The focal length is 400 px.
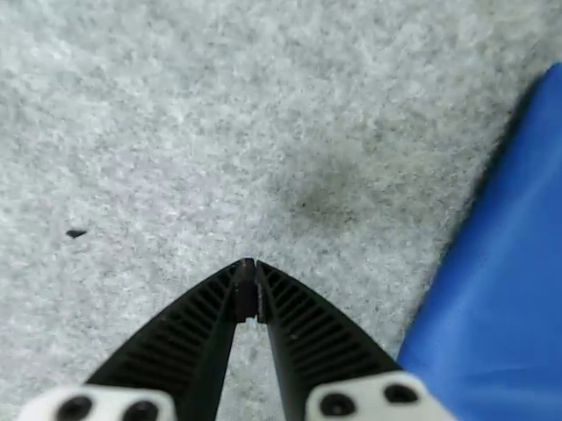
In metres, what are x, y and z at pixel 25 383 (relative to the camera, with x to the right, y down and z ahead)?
(-0.130, 0.094, 0.212)

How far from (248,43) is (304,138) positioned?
40 mm

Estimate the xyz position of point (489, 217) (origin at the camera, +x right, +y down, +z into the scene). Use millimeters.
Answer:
(90, 5, 165)

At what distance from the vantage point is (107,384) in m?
0.08

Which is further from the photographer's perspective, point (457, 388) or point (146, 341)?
point (457, 388)

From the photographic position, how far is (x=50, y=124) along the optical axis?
14.7cm

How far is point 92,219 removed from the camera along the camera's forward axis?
166 millimetres

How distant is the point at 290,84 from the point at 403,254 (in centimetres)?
9.2

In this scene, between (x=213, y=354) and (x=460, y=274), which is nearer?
(x=213, y=354)

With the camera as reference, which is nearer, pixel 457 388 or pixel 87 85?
pixel 87 85

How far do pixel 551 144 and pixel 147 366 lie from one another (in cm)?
15.1

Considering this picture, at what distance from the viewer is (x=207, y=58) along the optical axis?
0.14m

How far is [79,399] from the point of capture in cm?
7.4

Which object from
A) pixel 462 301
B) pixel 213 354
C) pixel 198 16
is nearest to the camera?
pixel 213 354

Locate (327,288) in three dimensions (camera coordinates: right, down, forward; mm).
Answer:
(27, 39, 188)

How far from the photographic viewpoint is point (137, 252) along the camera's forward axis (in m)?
0.17

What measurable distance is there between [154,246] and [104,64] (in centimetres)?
7.5

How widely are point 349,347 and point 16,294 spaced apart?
16.3 centimetres

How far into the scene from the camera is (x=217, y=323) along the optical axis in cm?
10.1

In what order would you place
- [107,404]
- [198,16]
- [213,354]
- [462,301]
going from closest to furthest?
[107,404] < [213,354] < [198,16] < [462,301]

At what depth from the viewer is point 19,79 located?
0.14 m

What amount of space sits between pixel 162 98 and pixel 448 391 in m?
0.20

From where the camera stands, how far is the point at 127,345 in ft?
0.30
